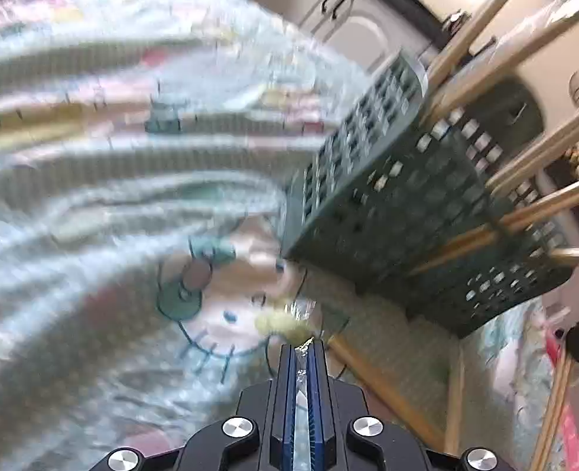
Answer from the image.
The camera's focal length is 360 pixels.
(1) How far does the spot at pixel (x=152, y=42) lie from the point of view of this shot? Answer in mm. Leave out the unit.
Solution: 252
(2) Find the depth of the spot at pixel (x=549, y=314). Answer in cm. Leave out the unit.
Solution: 61.8
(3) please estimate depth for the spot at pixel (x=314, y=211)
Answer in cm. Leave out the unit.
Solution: 19.5
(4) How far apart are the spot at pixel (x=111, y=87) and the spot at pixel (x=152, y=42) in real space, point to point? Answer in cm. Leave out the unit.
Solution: 7.9
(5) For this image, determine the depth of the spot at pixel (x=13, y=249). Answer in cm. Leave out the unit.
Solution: 11.6
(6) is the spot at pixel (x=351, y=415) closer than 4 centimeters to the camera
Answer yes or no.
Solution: no
